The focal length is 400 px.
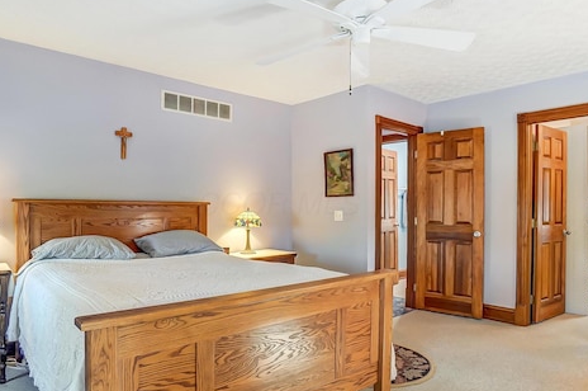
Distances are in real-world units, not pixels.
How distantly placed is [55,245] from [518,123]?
14.8 feet

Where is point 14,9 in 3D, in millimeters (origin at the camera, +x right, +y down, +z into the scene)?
(-1839, -1219, 2602)

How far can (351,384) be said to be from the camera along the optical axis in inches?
84.9

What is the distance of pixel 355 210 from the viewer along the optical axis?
173 inches

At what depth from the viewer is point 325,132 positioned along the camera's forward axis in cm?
479

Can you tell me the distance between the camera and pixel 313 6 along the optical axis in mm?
2085

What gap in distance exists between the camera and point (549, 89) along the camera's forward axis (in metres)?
4.11

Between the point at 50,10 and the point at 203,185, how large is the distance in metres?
2.15

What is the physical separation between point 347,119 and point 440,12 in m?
1.93

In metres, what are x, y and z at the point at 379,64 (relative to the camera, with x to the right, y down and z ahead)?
(0.76, -1.17, 3.67)

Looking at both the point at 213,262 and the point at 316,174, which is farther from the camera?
the point at 316,174

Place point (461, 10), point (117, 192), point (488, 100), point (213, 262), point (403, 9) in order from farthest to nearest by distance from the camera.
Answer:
point (488, 100)
point (117, 192)
point (213, 262)
point (461, 10)
point (403, 9)

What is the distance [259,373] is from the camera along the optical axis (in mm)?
1753

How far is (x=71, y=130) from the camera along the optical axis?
3464mm

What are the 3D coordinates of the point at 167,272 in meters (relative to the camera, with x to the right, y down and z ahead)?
(-0.84, 0.51, 2.65)

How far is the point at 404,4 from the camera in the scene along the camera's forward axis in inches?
81.5

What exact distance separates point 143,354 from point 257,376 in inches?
21.9

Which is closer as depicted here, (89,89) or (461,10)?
(461,10)

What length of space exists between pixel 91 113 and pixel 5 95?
65cm

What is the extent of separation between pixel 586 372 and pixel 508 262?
1485 millimetres

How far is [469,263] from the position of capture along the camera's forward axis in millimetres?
4516

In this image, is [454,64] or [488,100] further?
[488,100]

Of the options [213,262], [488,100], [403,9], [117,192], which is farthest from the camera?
[488,100]
